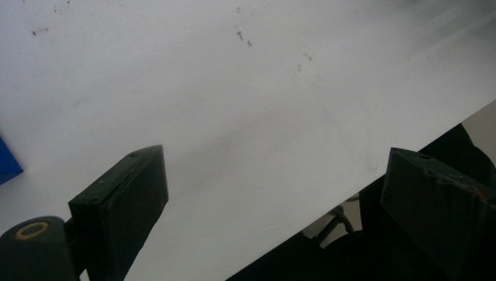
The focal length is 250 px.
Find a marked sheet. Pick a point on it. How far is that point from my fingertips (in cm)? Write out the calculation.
Where the fingertips would meet: pixel (269, 157), depth ≈ 11.4 cm
Marked sheet: pixel (234, 105), depth ≈ 20.1 cm
Forward = object depth - fingertip depth = 20.1 - 11.4 = 8.7 cm
Right of the fingertips ≈ -2.0 cm
Down from the fingertips ≈ -3.5 cm
Distance = √(forward² + right² + down²) = √(8.7² + (-2.0)² + (-3.5)²) = 9.6 cm
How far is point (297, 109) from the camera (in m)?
0.212
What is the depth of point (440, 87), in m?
0.242
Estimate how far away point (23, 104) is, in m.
0.172
